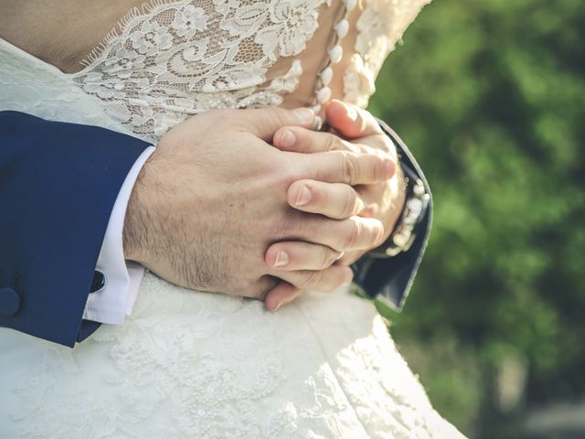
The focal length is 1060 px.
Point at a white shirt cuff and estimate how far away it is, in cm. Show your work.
Position in the image: (116, 263)
Edges: (107, 322), (149, 146)
Span in the image = sqrt((149 - 107)**2 + (322 - 146)**2) = 181 px
Physical span ~ 10.2 cm
Distance from the camera = focal length * physical span / span in the image = 1060 * 10.2 / 181 = 59.7 cm
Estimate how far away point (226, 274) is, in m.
0.629
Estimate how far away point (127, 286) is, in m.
0.603
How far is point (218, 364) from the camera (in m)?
0.609
